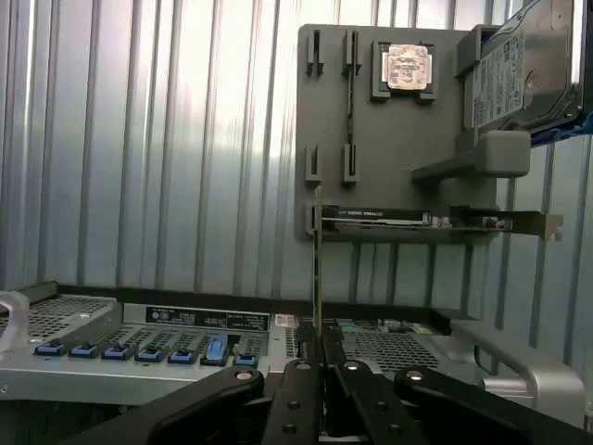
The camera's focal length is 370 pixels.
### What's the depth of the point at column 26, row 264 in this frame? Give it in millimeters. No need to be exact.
354 millimeters

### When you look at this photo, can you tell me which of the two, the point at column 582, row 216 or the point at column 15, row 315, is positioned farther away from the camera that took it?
the point at column 582, row 216

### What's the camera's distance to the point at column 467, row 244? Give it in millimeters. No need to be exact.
377 millimeters

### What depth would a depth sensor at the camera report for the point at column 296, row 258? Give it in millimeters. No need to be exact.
367 millimeters

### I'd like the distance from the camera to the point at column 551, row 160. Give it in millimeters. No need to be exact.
378 millimeters

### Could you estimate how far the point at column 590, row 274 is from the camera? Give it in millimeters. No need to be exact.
381 millimeters

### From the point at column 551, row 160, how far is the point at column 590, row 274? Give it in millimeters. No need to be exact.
127 millimeters

